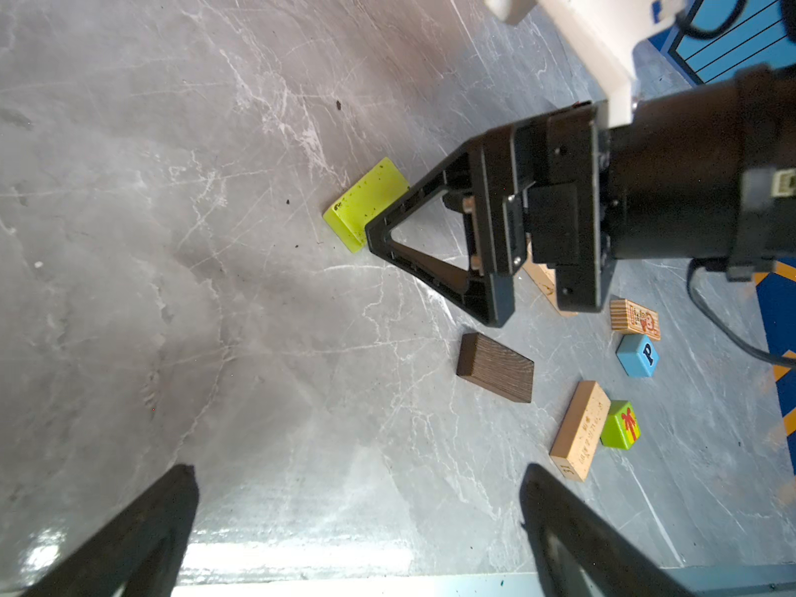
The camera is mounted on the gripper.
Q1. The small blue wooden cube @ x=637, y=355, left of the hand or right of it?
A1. I'd say right.

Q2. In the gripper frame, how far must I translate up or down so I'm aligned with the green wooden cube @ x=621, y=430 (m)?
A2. Move the gripper 0.13m down.

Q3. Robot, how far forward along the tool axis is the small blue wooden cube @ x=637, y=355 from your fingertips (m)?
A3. 0.19m along the approach axis.

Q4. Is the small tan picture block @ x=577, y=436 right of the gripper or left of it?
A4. Right!

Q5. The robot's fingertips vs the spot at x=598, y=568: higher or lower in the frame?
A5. The robot's fingertips are higher in the frame.

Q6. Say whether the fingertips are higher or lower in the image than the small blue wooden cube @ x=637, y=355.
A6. The fingertips are lower in the image.

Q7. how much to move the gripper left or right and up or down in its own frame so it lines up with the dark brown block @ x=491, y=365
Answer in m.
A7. It's 0.09m right and 0.06m down in the gripper's frame.

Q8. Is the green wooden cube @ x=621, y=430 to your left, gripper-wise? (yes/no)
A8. No

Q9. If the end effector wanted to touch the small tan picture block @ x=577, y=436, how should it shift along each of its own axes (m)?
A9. Shift 0.17m right, 0.12m down and 0.12m forward.

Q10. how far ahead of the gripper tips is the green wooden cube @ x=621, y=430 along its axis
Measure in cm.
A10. About 14cm, forward only.

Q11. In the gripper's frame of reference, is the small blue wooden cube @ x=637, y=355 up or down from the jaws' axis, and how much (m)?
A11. Move 0.10m down.

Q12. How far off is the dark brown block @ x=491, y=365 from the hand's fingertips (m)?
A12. 0.17m from the fingertips.

